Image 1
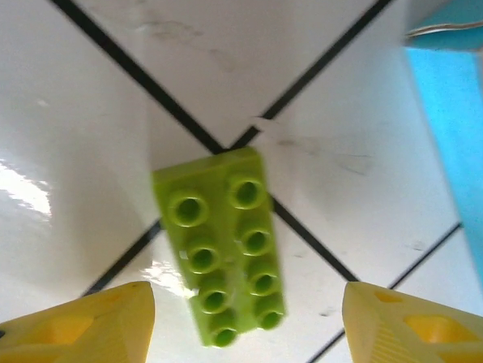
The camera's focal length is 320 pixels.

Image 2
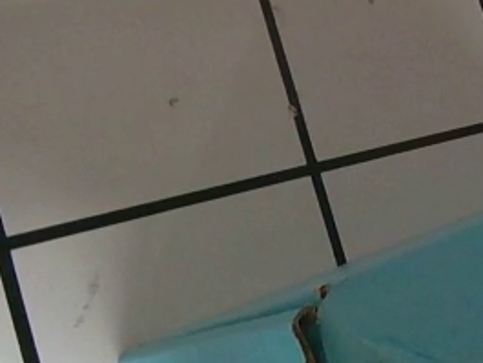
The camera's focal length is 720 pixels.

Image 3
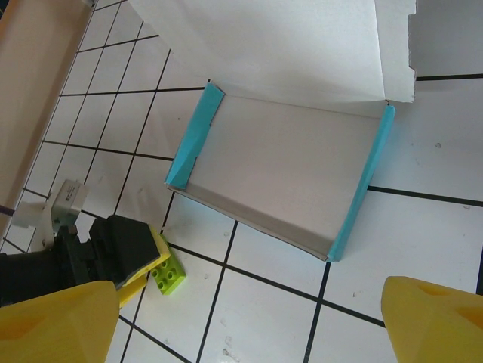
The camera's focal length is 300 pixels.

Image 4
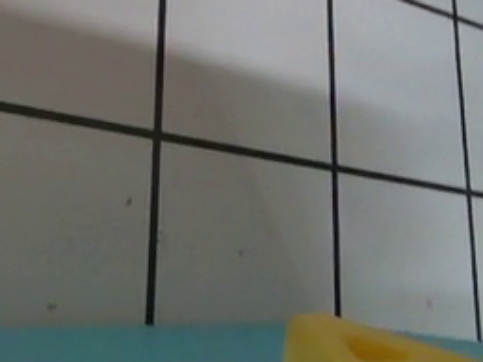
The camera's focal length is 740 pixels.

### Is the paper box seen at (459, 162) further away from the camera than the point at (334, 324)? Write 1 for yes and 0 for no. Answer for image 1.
0

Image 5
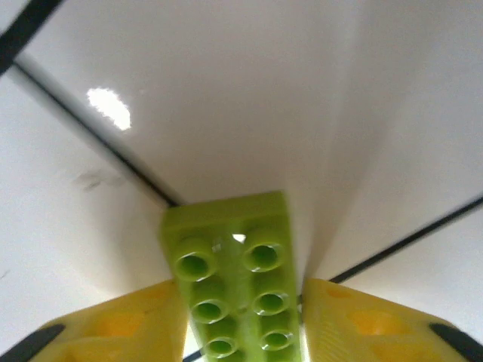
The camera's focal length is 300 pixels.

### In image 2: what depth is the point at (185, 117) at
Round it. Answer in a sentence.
The point at (185, 117) has a depth from the camera of 24cm.

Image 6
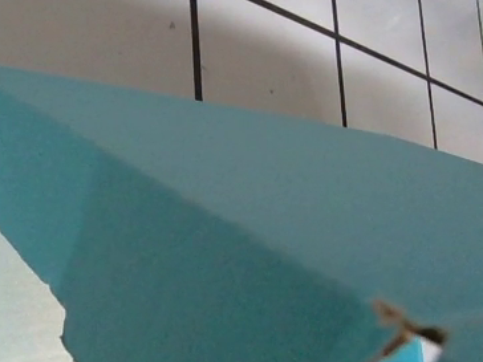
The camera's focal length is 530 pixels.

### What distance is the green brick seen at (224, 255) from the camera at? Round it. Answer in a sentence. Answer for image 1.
The green brick seen at (224, 255) has a depth from the camera of 10cm.

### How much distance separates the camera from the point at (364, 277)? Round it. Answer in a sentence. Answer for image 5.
The point at (364, 277) is at a depth of 9cm.

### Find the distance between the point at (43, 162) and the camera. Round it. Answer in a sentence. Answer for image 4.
The point at (43, 162) appears at a camera distance of 26cm.

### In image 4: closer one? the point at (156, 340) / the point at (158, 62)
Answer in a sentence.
Between the point at (156, 340) and the point at (158, 62), the one more in the foreground is the point at (156, 340).

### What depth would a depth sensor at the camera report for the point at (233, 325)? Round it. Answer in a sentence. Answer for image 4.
Measured from the camera, the point at (233, 325) is 30cm away.

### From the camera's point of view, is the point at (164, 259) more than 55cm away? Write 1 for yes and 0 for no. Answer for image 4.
0

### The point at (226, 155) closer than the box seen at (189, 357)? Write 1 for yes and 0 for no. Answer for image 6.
0

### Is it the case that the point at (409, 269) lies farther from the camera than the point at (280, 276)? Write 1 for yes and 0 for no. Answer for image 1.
1

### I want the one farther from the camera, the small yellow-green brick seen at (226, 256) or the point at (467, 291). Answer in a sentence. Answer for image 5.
Of the small yellow-green brick seen at (226, 256) and the point at (467, 291), the one sitting further away is the point at (467, 291).

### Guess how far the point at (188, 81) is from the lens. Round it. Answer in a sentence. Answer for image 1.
Along the camera's viewing axis, the point at (188, 81) is 8cm out.

